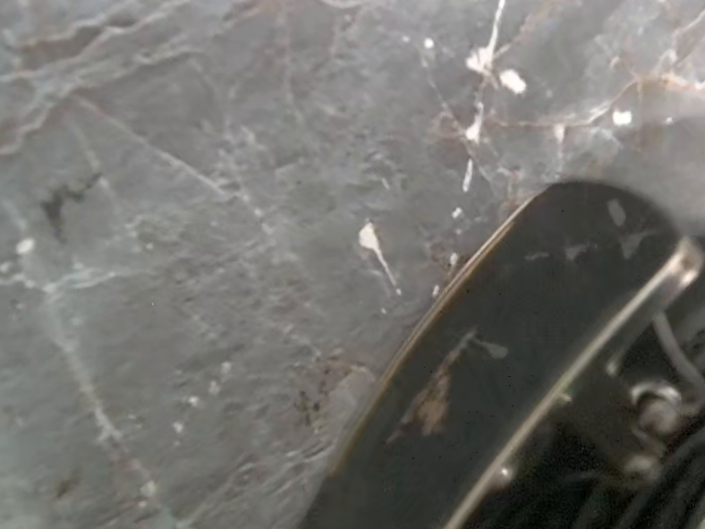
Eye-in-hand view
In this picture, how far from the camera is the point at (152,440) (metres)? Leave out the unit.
0.095
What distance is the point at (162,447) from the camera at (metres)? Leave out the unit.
0.095
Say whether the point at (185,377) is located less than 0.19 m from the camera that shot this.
Yep
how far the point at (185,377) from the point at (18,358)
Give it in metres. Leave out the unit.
0.019
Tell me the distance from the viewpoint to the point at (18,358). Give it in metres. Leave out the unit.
0.090
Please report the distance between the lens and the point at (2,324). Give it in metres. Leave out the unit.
0.089
